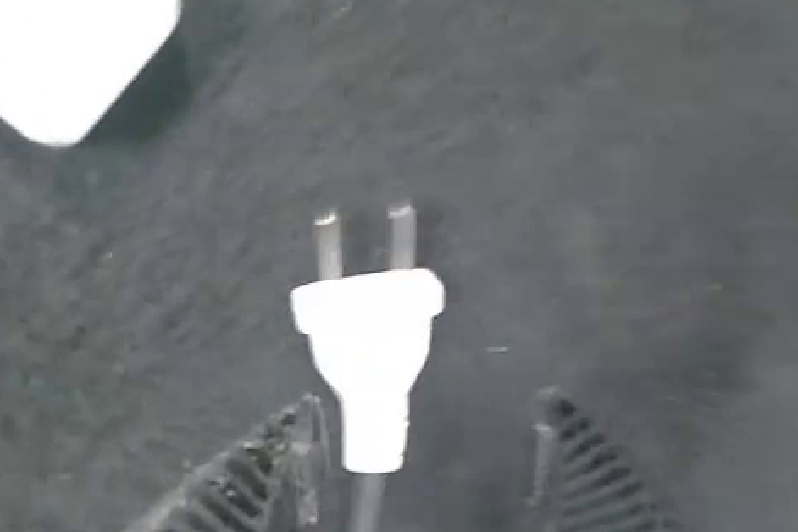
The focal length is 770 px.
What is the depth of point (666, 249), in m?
0.157
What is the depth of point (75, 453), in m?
0.140
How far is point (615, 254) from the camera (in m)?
0.155
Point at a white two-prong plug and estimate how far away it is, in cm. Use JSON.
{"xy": [366, 324], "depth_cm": 13.5}
